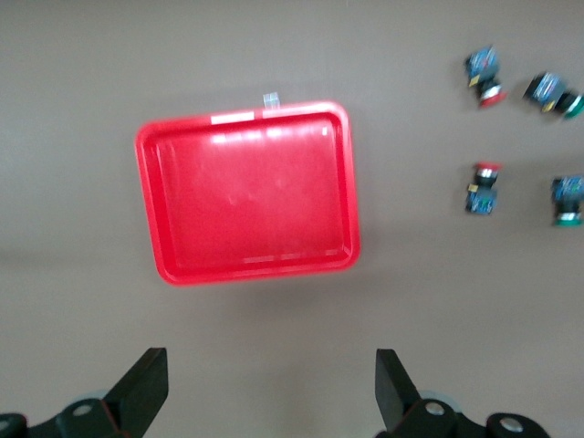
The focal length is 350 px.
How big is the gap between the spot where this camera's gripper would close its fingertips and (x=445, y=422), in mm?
85

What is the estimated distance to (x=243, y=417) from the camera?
650 millimetres

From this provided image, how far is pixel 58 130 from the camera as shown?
0.56 m

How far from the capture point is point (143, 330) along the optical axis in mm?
623

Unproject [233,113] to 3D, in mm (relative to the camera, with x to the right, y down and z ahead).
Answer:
(-94, -166, 536)

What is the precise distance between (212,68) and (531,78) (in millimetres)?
492

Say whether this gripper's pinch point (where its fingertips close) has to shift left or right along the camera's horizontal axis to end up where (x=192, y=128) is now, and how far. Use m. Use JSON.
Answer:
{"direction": "left", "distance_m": 0.148}

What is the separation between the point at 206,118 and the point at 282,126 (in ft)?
0.38

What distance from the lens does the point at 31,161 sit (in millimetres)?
574

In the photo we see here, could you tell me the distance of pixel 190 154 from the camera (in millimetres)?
568

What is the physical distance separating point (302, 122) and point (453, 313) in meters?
0.41

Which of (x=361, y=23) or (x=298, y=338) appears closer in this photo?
(x=361, y=23)

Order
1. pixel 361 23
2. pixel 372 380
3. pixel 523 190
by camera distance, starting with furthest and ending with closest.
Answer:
pixel 372 380, pixel 523 190, pixel 361 23

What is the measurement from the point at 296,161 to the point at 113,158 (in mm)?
296

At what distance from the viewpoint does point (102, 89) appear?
0.55m

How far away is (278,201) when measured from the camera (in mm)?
579

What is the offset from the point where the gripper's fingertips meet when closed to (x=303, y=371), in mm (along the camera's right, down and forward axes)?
(26, 204, 467)

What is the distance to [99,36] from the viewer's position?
539 mm

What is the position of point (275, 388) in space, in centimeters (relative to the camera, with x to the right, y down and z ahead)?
(-3.6, 30.0, 63.8)

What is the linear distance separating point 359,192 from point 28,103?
1.791 ft

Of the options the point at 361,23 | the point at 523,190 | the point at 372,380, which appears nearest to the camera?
the point at 361,23

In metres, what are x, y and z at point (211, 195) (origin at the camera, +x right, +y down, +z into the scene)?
(-0.137, -0.045, 0.580)

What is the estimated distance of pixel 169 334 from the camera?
2.046 ft

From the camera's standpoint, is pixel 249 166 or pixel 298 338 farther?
pixel 298 338

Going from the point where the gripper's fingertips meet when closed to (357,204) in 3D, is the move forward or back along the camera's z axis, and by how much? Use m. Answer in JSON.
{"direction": "forward", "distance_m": 0.412}

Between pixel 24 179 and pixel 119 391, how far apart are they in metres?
0.62
